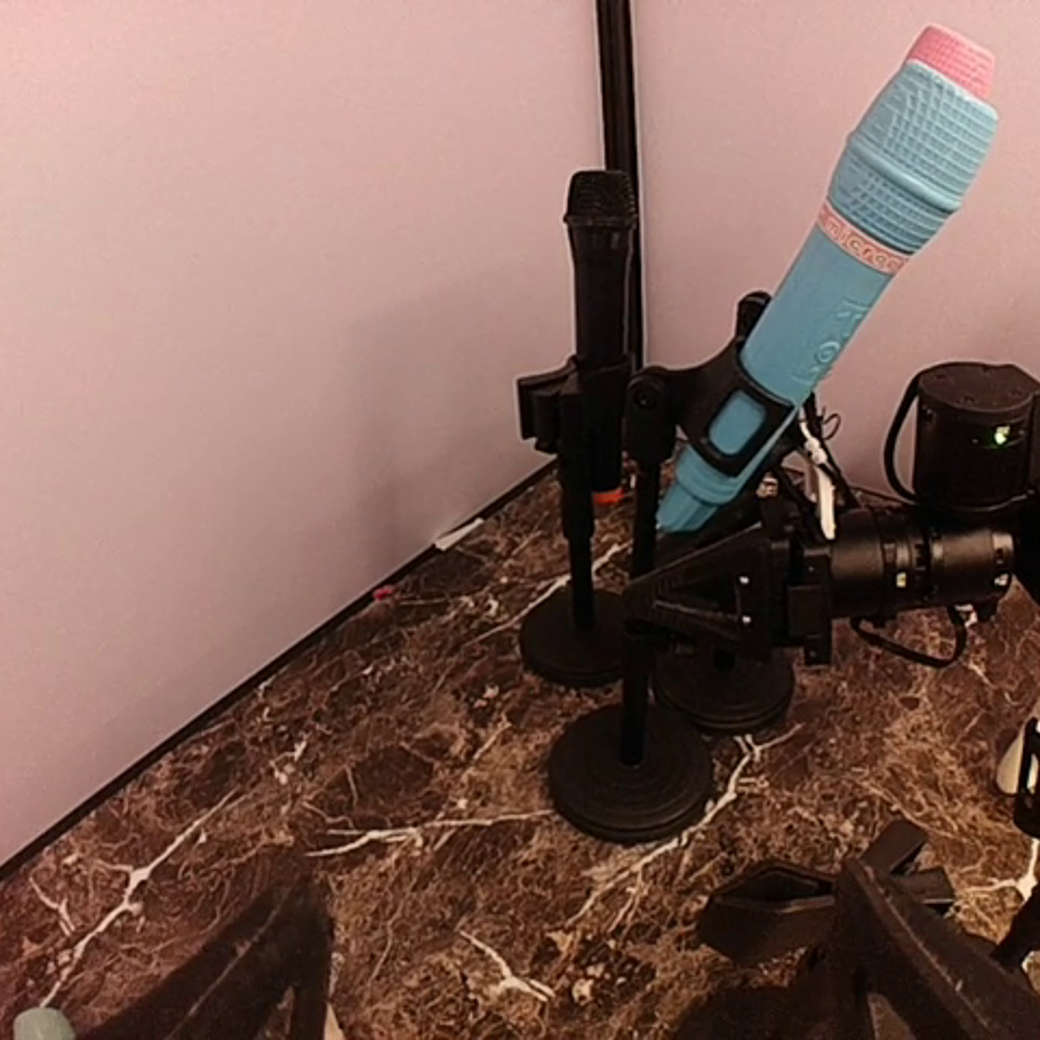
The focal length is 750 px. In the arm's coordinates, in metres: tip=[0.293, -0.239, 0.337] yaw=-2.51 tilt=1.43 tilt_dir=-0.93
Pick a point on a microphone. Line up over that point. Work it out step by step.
Microphone: at (915, 150)
Where the gripper would land: below the image
Error right in the image: about 0.115 m
Error up in the image: about 0.179 m
Image right, in the arm's axes = (cos(yaw), sin(yaw)) = (cos(-2.51), sin(-2.51)) = (-0.807, -0.590)
Image up, in the arm's axes = (-sin(yaw), cos(yaw)) = (0.590, -0.807)
Move = error right * image right + error up * image up = 0.115 * (-0.807, -0.590) + 0.179 * (0.590, -0.807) = (0.013, -0.212) m
Target = tip + move = (0.293, -0.239) + (0.013, -0.212) = (0.306, -0.451) m
Length of the move = sqrt(0.013^2 + (-0.212)^2) = 0.212 m
Lined up already (within 0.02 m)? 0.212 >= 0.02, so no
